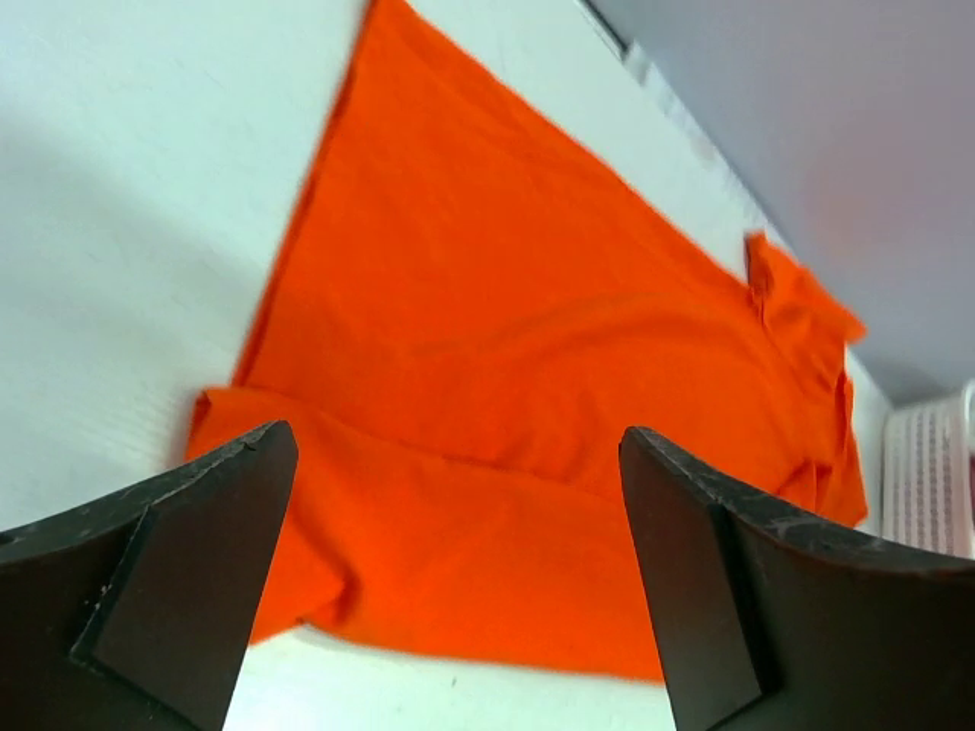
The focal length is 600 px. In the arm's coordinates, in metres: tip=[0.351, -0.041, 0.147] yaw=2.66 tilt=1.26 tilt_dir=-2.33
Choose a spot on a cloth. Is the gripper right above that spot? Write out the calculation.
Cloth: pixel (482, 308)
Going straight down, the gripper lands at: (260, 475)
Offset right in the image: about 0.113 m
Offset up in the image: about 0.100 m
Image right, in the arm's axes = (cos(yaw), sin(yaw)) = (cos(2.66), sin(2.66)) = (-0.886, 0.463)
Image up, in the arm's axes = (-sin(yaw), cos(yaw)) = (-0.463, -0.886)
Move = offset right * image right + offset up * image up = 0.113 * (-0.886, 0.463) + 0.100 * (-0.463, -0.886) = (-0.146, -0.036) m
Target = tip + move = (0.351, -0.041) + (-0.146, -0.036) = (0.205, -0.077) m
Length of the move = sqrt((-0.146)^2 + (-0.036)^2) = 0.150 m
Lined up (within 0.02 m)? 0.150 >= 0.02, so no
